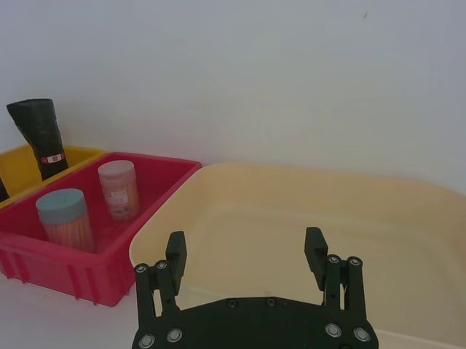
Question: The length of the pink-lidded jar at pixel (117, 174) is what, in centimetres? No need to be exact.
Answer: Approx. 9 cm

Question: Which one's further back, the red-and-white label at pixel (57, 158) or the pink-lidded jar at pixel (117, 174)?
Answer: The red-and-white label

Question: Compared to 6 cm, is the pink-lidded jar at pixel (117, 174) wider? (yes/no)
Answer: No

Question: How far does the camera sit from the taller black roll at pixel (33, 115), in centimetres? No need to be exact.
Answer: Approx. 42 cm

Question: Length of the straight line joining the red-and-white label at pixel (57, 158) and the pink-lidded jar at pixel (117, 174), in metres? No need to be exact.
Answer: Approx. 0.15 m

